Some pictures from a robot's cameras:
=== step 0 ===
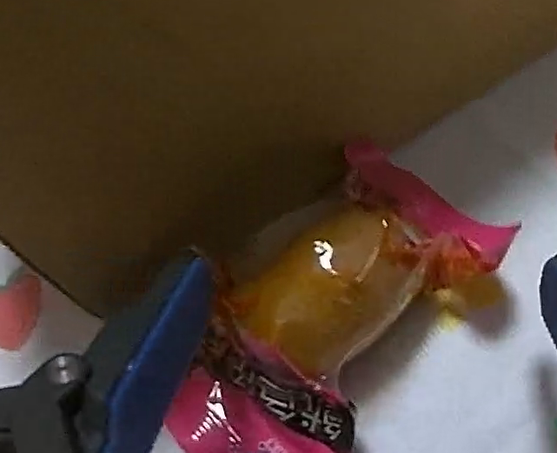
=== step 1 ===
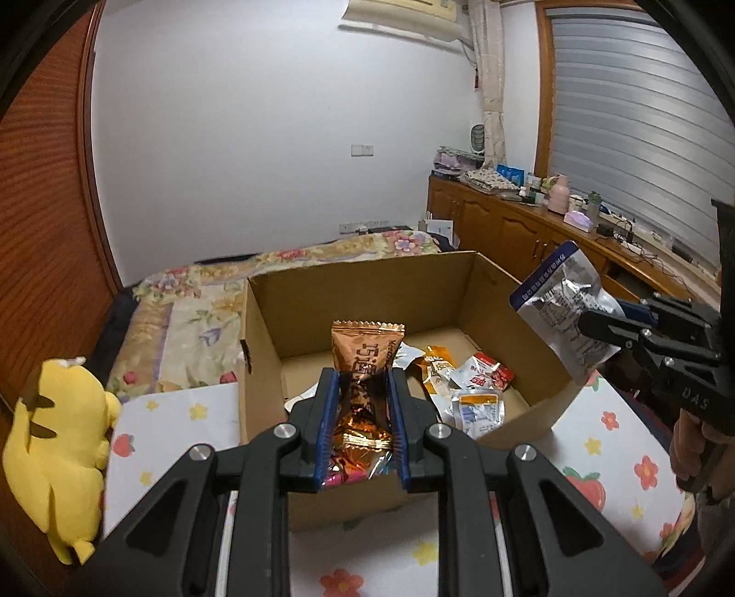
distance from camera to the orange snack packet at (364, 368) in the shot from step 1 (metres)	0.122
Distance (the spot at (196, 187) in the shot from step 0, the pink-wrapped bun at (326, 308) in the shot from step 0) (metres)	0.051
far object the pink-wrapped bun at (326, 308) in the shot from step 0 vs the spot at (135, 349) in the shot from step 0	pink-wrapped bun at (326, 308) in the shot from step 0
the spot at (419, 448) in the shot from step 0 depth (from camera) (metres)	0.130
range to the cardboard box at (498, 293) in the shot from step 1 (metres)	0.336
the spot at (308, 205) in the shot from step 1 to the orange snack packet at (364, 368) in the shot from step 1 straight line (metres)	1.997
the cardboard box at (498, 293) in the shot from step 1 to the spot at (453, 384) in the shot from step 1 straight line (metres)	0.133
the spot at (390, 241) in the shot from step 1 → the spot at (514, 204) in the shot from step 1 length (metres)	0.842
